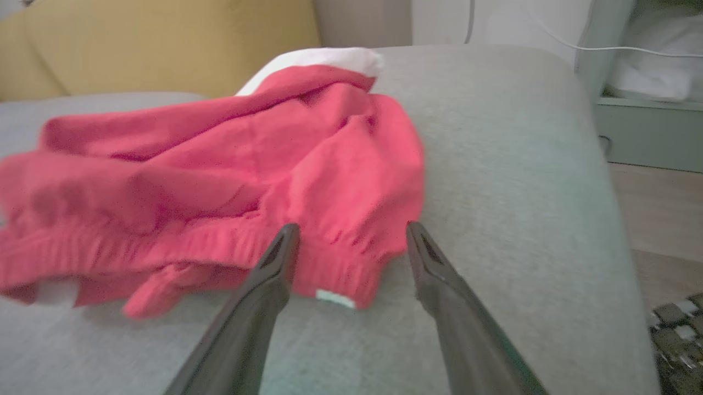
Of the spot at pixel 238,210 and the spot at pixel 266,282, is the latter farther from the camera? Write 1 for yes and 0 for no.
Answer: 0
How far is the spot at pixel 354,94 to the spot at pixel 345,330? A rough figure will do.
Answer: roughly 13 centimeters
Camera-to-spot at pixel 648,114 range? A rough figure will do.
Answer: roughly 60 centimeters
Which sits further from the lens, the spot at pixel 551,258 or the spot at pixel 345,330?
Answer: the spot at pixel 551,258
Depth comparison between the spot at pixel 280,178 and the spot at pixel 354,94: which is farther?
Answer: the spot at pixel 354,94
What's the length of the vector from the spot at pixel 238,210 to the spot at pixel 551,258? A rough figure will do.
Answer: roughly 16 centimeters
